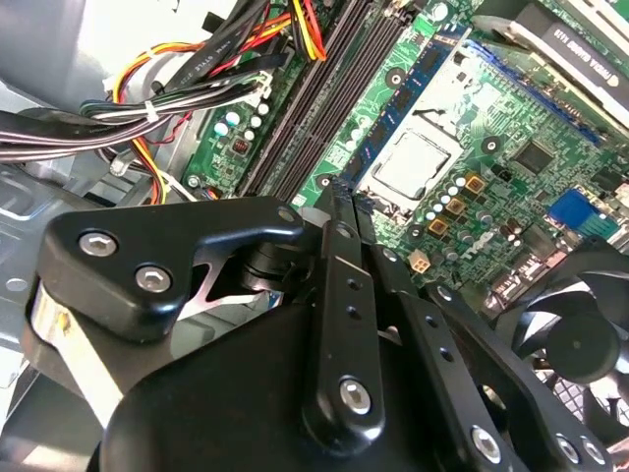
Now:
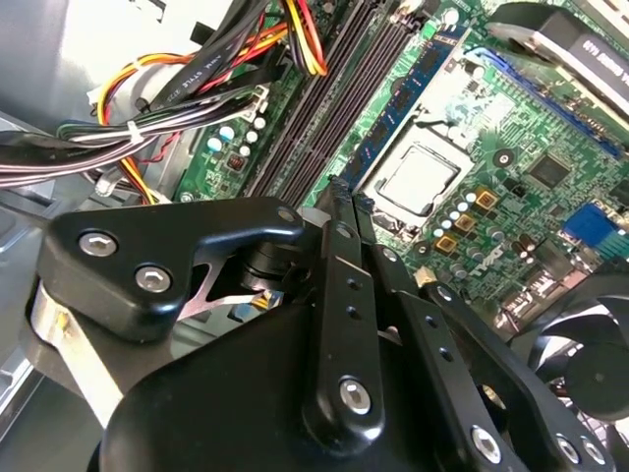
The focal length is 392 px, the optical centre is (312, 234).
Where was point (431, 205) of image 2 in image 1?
[424, 189]
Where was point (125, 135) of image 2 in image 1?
[142, 113]
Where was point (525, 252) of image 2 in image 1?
[512, 235]
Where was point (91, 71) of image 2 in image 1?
[107, 60]
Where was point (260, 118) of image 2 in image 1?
[264, 104]
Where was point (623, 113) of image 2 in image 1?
[593, 96]
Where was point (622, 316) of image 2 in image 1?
[600, 290]
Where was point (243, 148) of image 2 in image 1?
[247, 133]
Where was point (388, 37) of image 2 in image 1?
[383, 30]
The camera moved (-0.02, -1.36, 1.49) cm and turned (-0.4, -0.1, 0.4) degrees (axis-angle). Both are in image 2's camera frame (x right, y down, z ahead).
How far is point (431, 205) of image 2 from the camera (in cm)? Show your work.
Match in image 1: (424, 189)
Lens distortion: small
Corrected for the turn = (424, 189) rotated by (0.4, 0.1, -0.4) degrees = (425, 185)
Disparity in y = 185 - 205 = -20 px
Pixels from centre = 185 - 234 = -49 px
Depth = (focal length * move down - pixels from centre * move ahead) / disparity = (392 * (-1.36) - (-49) * 1.49) / (-20) = (-533.12 - (-73.01)) / (-20) = -460.11 / (-20) = 23.0 cm
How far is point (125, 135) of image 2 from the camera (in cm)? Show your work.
Match in image 1: (142, 113)
Lens distortion: small
Corrected for the turn = (142, 113) rotated by (0.4, 0.1, -0.4) degrees = (142, 111)
Disparity in y = 111 - 135 = -24 px
Pixels from centre = 111 - 234 = -123 px
Depth = (focal length * move down - pixels from centre * move ahead) / disparity = (392 * (-1.36) - (-123) * 1.49) / (-24) = (-533.12 - (-183.27)) / (-24) = -349.85 / (-24) = 14.6 cm
